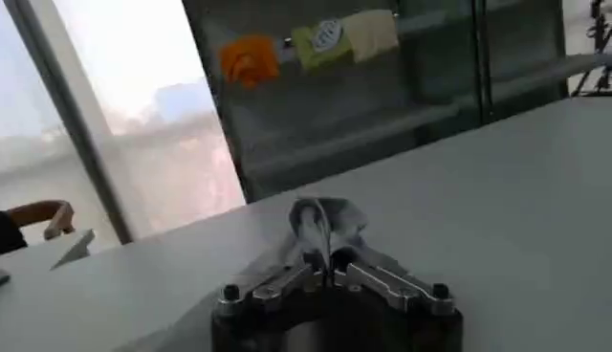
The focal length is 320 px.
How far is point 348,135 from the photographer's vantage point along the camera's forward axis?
1.250 metres

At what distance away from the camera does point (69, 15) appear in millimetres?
1405

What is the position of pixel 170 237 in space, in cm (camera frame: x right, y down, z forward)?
(-24.2, 10.2, 55.7)

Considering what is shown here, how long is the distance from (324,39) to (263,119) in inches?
19.83

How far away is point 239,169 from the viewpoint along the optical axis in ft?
3.369

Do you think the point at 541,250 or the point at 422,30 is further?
the point at 422,30

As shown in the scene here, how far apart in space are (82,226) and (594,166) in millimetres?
2000

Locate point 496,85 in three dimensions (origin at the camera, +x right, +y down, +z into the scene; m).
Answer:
(0.912, -0.454, 1.506)

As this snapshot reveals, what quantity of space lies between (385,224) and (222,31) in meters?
1.287

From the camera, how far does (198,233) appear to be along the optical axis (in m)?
0.540

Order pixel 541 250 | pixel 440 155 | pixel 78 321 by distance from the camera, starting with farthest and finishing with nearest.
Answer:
pixel 440 155
pixel 78 321
pixel 541 250

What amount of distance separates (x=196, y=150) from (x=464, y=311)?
157.7 cm

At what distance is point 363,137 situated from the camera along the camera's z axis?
1203mm

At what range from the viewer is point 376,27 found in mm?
1136

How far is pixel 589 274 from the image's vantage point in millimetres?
255

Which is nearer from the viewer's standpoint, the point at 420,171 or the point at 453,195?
the point at 453,195

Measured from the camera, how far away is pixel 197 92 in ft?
5.127

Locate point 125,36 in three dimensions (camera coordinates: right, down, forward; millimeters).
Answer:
(-844, -666, 1456)

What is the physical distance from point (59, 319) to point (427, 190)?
20.89 inches

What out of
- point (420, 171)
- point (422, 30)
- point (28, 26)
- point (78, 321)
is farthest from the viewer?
point (28, 26)

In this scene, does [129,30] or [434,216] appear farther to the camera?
[129,30]

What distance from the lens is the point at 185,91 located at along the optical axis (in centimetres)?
155.8

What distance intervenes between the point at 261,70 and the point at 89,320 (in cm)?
87.0
